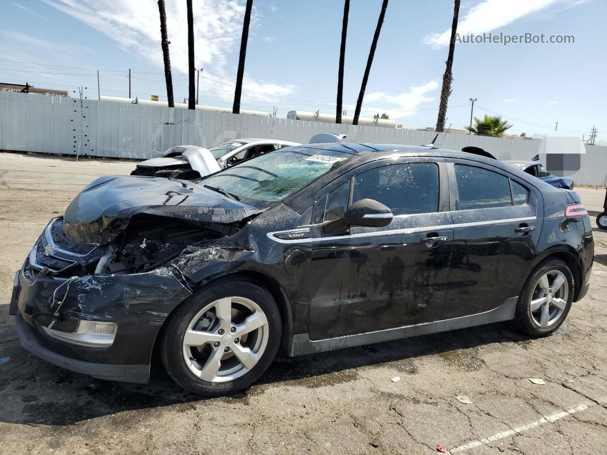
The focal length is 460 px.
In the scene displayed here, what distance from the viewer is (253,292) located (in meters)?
2.90

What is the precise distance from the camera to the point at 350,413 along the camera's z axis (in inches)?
115

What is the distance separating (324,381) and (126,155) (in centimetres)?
1899

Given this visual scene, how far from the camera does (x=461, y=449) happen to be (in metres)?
2.64

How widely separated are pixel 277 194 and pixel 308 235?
47cm

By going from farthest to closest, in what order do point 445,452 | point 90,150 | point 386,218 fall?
point 90,150 > point 386,218 > point 445,452

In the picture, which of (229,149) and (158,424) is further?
(229,149)

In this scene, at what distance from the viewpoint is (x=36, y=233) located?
21.1 feet

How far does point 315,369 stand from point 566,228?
2704 mm

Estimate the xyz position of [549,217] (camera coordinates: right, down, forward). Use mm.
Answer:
(2227, -88, 4168)

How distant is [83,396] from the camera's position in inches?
111

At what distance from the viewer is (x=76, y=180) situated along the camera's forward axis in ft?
42.1

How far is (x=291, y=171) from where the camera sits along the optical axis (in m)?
3.71

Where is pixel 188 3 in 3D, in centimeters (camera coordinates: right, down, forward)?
(-531, -1039, 2134)

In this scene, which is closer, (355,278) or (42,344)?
(42,344)

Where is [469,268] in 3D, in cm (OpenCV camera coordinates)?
(134, 33, 370)

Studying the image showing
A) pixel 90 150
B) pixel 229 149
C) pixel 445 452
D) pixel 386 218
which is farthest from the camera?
pixel 90 150

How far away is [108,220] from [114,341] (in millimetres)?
738

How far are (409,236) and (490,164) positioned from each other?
1275 millimetres

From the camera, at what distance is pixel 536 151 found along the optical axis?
90.2 ft

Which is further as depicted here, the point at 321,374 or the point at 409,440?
the point at 321,374

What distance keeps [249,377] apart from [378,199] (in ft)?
5.13

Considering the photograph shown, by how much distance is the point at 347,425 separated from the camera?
109 inches
